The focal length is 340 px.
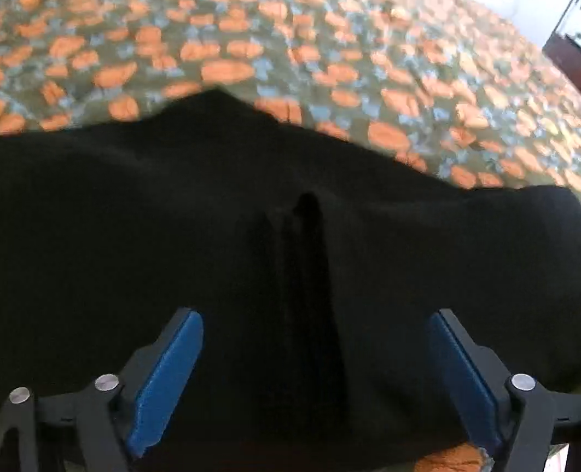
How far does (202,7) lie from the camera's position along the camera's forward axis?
15.44 inches

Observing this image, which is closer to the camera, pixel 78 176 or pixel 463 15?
pixel 78 176

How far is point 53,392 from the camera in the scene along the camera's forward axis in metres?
0.118

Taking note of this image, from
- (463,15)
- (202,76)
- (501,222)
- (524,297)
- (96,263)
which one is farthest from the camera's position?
(463,15)

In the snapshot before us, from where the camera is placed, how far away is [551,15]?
1.644 metres

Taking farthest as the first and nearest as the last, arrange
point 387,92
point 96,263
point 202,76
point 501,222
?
point 387,92 > point 202,76 > point 501,222 > point 96,263

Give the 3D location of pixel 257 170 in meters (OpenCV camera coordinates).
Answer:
(-0.021, -0.041, 0.209)

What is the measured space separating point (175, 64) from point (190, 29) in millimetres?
97

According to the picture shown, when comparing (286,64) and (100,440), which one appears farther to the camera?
(286,64)

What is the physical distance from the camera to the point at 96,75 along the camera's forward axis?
0.904 feet

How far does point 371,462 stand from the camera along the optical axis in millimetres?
137

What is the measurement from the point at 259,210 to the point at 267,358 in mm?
84

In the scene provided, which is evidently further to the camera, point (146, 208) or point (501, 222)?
point (501, 222)

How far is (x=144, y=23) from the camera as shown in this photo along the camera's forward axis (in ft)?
1.131

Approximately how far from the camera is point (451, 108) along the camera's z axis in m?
0.360

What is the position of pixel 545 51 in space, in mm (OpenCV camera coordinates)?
(1566, -1140, 1407)

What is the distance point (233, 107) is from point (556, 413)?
0.240 m

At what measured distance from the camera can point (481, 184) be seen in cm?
27.5

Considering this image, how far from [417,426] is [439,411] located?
0.043 feet

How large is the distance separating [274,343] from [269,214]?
72mm

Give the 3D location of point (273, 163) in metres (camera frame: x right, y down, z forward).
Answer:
(-0.011, -0.047, 0.215)

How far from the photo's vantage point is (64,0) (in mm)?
365

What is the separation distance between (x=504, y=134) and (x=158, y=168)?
39.6 centimetres
